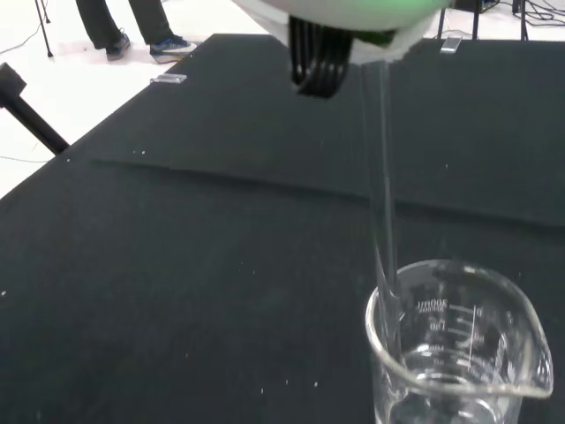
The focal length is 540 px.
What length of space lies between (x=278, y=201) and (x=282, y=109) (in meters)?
0.165

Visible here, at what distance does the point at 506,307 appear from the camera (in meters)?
0.233

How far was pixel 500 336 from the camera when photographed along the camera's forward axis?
243 mm

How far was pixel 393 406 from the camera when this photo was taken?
232 millimetres

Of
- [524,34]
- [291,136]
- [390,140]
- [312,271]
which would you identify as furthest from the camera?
[524,34]

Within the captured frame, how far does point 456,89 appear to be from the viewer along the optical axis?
56.8cm

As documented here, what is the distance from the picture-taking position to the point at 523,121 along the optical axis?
0.504m

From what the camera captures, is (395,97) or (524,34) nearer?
(395,97)

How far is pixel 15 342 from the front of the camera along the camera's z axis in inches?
14.78

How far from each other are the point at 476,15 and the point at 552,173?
207.7cm

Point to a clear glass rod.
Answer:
(381,190)

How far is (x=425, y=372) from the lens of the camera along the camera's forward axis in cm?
27.8

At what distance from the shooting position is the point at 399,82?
1.968ft

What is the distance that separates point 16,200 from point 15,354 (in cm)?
20.0

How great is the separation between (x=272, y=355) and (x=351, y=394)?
0.056m

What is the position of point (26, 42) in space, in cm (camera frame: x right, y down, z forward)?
(-151.3, -99.5, 318.2)

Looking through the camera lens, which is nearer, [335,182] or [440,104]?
[335,182]

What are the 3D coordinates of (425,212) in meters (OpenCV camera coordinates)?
(0.110, 0.000, 0.423)
